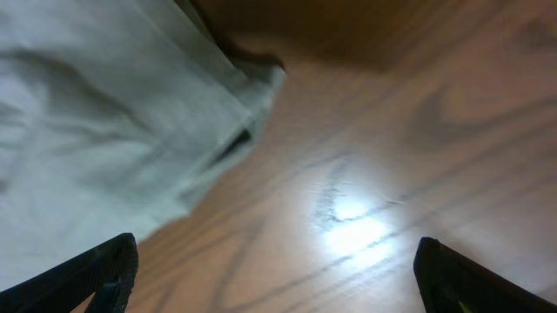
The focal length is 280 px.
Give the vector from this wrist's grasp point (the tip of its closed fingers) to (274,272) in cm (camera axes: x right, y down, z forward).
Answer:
(-0.1, 6.5, 14.4)

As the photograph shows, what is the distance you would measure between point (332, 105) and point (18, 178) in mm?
282

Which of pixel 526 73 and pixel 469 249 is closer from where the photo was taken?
pixel 526 73

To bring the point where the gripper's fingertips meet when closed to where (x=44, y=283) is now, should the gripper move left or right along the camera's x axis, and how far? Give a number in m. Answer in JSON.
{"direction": "left", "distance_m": 0.051}

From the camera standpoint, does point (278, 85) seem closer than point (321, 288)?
Yes

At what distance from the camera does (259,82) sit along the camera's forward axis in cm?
19.9

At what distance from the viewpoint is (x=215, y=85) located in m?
0.203

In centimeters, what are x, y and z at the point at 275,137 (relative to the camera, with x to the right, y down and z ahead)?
(0.0, -1.3, 20.9)

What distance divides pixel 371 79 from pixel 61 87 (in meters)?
0.236

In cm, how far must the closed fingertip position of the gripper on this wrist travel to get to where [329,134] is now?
12.4

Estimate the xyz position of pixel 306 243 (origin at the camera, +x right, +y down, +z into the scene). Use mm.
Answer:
(25, 71, 227)

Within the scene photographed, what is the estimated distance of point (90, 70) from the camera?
0.214 metres

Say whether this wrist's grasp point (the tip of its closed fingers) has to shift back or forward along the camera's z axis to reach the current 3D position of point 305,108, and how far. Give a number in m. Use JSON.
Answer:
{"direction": "forward", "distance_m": 0.105}

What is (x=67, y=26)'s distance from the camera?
20.5 cm

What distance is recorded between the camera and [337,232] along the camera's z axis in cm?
22.0

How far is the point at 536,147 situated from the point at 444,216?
71 millimetres

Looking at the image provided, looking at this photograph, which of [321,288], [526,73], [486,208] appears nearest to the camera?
[526,73]

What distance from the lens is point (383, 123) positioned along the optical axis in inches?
7.59

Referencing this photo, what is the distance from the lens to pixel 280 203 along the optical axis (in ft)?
0.727

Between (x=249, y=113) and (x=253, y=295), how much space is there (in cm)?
16.1

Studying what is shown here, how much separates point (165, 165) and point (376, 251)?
0.585 feet

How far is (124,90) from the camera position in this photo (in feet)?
0.701

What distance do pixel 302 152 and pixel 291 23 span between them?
0.088 m

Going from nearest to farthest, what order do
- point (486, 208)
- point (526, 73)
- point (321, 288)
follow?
point (526, 73) → point (486, 208) → point (321, 288)

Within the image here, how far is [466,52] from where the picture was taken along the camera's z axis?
17.3 cm

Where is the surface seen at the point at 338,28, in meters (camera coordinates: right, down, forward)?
(0.041, -0.082, 0.182)
